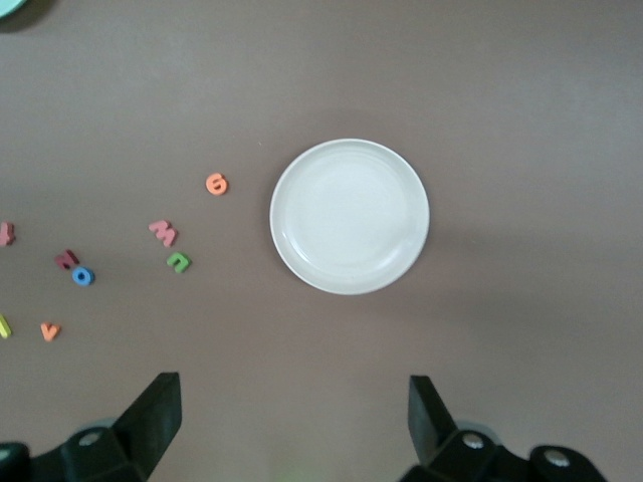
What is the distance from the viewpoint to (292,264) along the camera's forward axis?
0.514m

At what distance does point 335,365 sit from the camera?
571mm

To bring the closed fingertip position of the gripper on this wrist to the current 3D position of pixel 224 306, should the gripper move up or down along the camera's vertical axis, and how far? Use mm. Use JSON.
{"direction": "down", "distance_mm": 31}

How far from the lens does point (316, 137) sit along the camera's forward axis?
1.599ft

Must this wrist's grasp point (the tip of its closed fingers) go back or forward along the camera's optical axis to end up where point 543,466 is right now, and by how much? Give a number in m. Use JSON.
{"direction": "back", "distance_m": 0.070}

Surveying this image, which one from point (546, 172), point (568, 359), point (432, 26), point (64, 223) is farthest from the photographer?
point (568, 359)

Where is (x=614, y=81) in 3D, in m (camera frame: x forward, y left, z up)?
(0.463, -0.349, 0.194)

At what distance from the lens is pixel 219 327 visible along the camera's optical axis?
560 millimetres

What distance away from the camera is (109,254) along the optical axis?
0.534 metres

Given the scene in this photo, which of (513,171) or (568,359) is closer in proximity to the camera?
(513,171)

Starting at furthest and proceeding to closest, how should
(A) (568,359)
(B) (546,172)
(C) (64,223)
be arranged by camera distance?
(A) (568,359) > (C) (64,223) > (B) (546,172)

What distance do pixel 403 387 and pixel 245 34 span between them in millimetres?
522

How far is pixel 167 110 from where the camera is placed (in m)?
0.483

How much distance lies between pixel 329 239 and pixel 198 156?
0.199 meters

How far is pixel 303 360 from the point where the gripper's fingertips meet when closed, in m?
0.422

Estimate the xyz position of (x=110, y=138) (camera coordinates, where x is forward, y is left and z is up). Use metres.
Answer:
(0.493, 0.274, 0.134)

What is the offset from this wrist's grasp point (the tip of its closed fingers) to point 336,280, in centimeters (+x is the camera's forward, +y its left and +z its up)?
(36.2, -2.7, 0.8)

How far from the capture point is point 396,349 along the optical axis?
1.843 feet

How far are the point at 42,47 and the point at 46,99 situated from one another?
0.197 feet

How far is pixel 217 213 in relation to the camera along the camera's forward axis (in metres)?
0.515

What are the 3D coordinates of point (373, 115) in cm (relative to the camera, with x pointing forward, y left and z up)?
(48.0, -6.1, 15.7)

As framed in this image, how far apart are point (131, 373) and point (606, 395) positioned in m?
0.712

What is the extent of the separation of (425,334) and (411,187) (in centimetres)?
21.6

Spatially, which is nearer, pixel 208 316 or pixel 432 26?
pixel 432 26

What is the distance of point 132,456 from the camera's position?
11.3 centimetres

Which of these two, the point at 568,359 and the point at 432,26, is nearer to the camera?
the point at 432,26

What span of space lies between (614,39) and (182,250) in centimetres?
59.4
